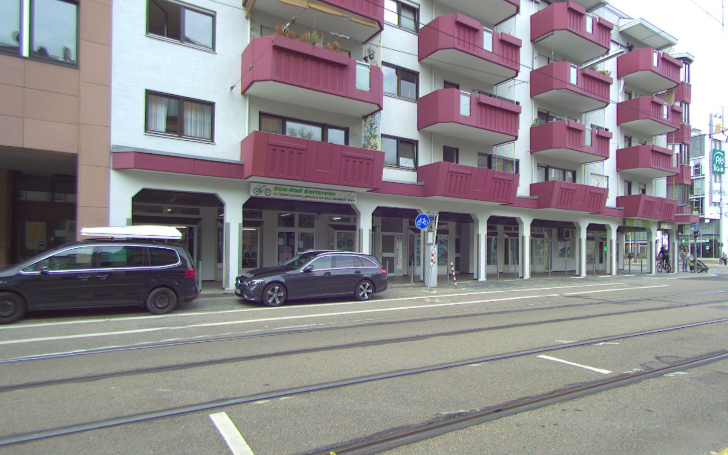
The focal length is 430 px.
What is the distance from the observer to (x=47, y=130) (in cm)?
1137

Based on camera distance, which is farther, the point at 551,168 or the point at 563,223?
the point at 563,223

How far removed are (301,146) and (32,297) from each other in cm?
779

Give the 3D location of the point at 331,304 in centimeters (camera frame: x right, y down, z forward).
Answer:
(-86, 196, 1125)

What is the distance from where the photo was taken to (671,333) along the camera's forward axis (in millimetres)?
7234

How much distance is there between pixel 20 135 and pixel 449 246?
19.1 meters

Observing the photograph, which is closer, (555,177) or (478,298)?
(478,298)

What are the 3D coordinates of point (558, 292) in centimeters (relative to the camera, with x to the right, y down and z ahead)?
(651, 210, 1414)

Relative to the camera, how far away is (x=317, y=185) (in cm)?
1544

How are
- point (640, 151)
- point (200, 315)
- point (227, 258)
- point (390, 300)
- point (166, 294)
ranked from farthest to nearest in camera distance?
point (640, 151) → point (227, 258) → point (390, 300) → point (166, 294) → point (200, 315)

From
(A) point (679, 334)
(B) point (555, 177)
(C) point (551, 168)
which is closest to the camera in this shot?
(A) point (679, 334)

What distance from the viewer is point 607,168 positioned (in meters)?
25.9

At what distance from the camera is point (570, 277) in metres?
21.3

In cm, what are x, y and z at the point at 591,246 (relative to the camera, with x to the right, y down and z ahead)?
(1687, 139, 3129)

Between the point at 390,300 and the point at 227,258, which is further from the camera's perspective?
the point at 227,258

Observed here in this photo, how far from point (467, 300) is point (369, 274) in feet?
10.0

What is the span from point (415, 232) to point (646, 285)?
34.3 ft

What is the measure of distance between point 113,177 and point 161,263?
11.6 feet

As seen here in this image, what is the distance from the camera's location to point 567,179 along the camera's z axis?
69.2 feet

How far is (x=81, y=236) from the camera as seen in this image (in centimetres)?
1054

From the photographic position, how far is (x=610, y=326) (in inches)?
310

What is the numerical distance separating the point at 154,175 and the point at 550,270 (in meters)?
21.4

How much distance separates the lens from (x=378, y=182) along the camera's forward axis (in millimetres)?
15611
